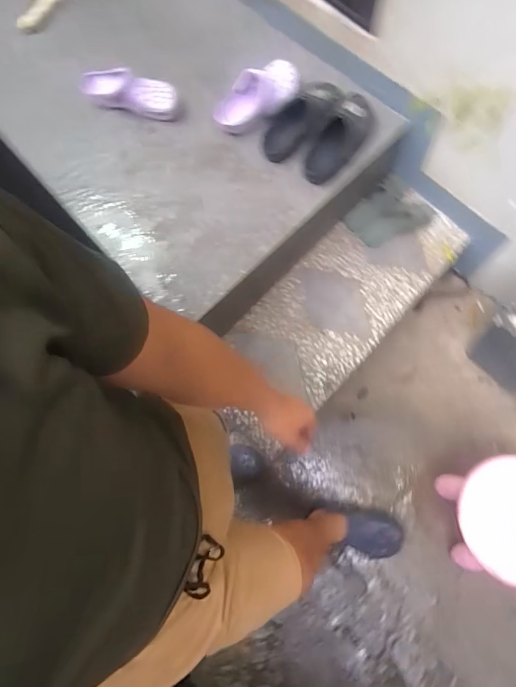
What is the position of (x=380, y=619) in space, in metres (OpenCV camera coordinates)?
(0.348, 0.767, 1.200)

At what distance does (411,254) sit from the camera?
1.239 m

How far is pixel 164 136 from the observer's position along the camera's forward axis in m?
1.137

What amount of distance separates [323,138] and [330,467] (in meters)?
0.981

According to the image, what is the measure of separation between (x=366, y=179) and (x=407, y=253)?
256 mm

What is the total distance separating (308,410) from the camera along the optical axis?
697mm

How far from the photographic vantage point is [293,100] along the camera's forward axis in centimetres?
107.3

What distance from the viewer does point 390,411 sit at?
1.384m

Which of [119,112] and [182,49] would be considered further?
[182,49]

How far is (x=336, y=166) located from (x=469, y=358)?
774mm

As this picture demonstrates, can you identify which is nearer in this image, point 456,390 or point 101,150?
point 101,150

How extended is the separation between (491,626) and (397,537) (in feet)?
1.209

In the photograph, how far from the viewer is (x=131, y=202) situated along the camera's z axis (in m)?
1.100

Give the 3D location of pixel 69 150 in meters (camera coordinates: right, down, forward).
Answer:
(-0.501, -0.528, 1.179)

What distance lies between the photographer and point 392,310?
121.6 centimetres

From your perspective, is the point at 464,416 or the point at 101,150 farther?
the point at 464,416

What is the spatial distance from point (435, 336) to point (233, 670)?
1154mm

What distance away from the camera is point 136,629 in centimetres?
39.2

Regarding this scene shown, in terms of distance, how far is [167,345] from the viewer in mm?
431

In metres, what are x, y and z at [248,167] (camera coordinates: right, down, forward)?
(-0.021, -0.465, 1.096)

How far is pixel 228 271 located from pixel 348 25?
69.5cm
